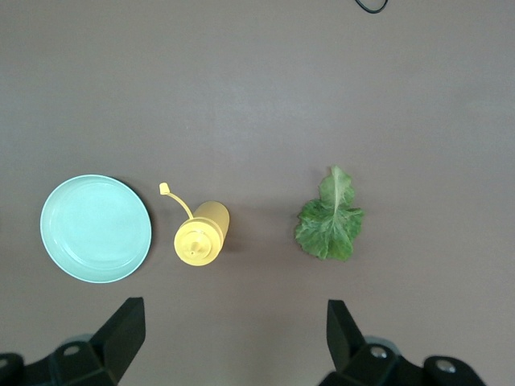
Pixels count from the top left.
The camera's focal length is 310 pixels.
With the gripper as reference, the yellow squeeze bottle sits to the left.
The lateral move that lines the hand up with the green lettuce leaf is 141mm right.
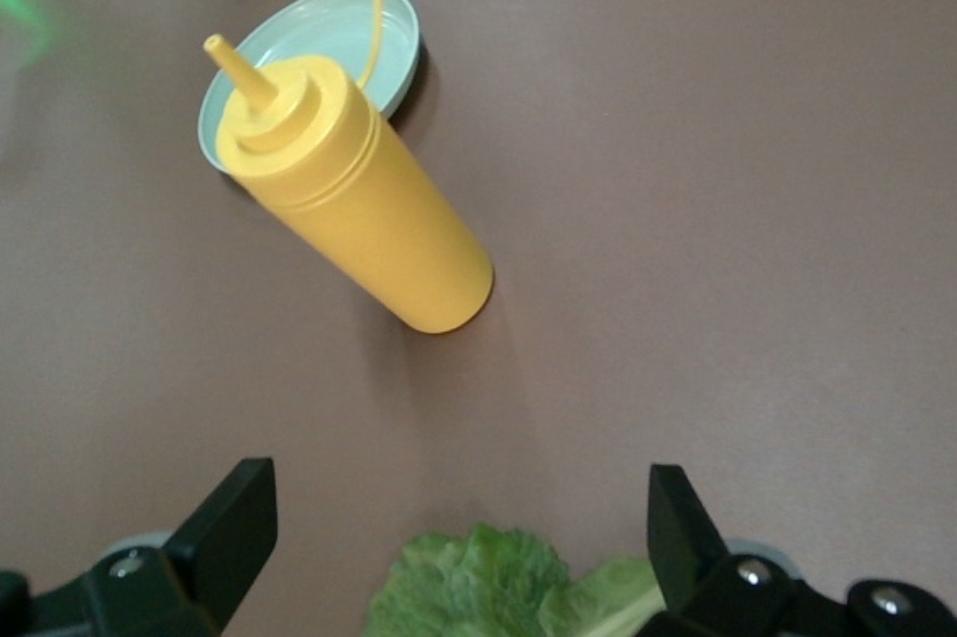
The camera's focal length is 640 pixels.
With the gripper as reference, the leaf at pixel (506, 596) sits to the right.
